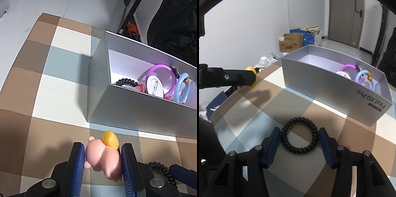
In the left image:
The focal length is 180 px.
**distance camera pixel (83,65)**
~0.259 m.

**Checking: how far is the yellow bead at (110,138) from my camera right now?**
~0.114 m.

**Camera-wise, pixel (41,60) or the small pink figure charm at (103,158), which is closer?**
The small pink figure charm at (103,158).

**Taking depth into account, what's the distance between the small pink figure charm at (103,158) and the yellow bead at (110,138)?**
~0.014 m.

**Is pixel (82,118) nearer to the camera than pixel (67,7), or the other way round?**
Pixel (82,118).

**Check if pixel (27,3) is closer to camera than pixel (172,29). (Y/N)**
N.

